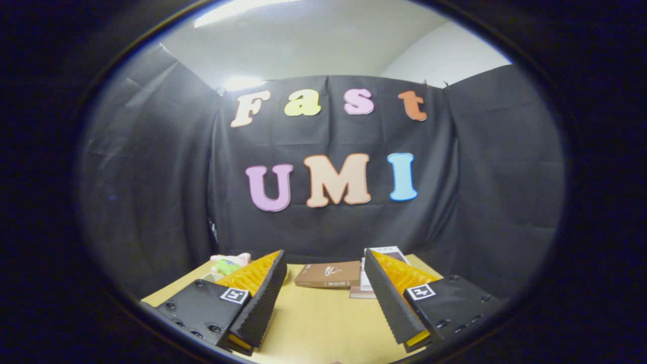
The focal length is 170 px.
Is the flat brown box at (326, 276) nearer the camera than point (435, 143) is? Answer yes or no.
Yes.

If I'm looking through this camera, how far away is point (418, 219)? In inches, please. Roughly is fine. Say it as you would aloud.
Thirty-four inches.

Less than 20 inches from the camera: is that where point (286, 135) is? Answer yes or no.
No.

